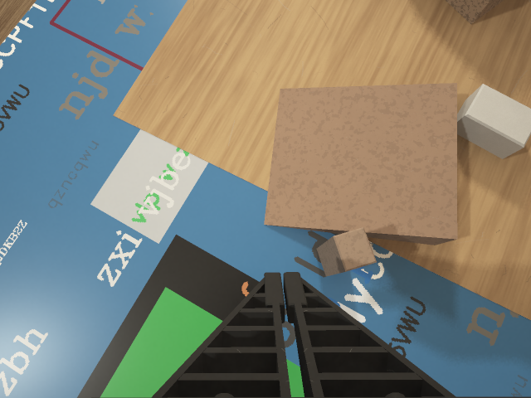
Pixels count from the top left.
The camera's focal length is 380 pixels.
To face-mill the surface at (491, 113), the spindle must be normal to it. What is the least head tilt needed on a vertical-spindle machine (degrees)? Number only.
0
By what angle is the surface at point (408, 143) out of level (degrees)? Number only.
14
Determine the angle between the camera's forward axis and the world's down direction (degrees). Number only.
14
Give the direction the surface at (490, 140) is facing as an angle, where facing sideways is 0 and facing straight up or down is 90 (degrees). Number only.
0
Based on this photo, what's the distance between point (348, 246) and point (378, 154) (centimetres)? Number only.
8
